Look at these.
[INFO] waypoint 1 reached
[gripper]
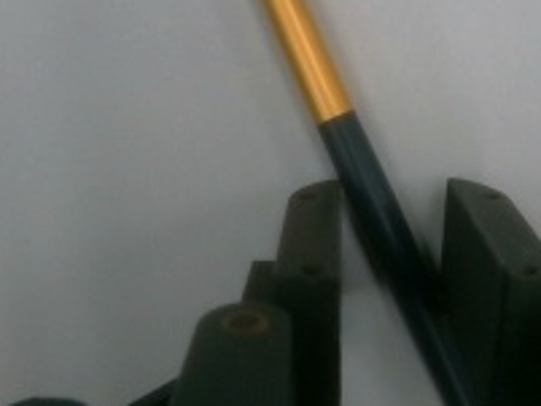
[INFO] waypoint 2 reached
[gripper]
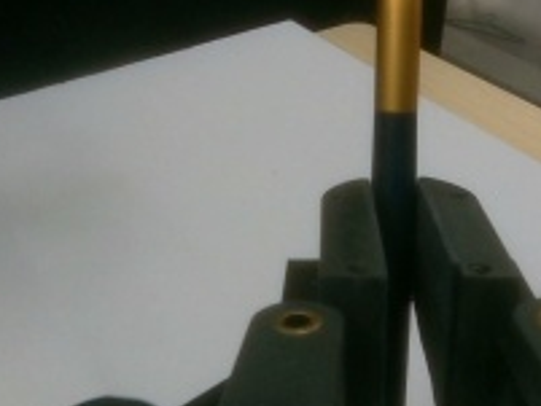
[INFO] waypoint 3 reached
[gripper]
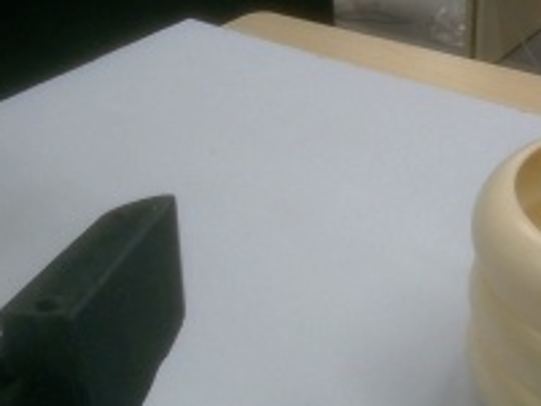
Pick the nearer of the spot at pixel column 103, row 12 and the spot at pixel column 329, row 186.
the spot at pixel column 329, row 186
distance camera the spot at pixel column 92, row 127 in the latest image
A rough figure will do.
492 mm
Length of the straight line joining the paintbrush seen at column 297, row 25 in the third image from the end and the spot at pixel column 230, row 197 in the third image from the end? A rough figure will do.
35 mm
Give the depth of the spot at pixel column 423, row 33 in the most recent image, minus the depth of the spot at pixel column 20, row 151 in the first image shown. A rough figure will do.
2340 mm
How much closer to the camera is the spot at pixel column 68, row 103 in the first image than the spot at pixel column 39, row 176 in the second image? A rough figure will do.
326 mm
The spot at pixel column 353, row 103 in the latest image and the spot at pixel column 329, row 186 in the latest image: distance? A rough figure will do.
111 mm
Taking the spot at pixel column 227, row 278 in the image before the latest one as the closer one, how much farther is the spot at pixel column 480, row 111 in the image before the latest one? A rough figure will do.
170 mm
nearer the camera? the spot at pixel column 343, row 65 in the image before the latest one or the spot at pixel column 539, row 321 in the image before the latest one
the spot at pixel column 539, row 321 in the image before the latest one
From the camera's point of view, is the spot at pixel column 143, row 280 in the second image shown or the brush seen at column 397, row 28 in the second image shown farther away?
the spot at pixel column 143, row 280 in the second image shown
